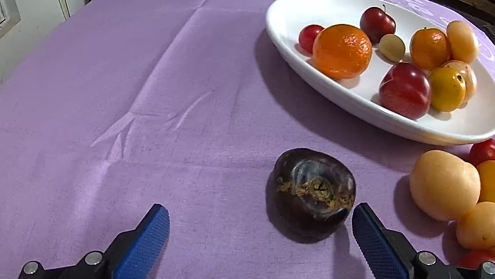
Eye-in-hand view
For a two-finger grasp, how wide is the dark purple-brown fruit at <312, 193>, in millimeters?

About 43 mm.

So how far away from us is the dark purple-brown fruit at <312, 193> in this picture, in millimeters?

About 115 mm.

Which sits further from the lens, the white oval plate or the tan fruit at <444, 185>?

The white oval plate.

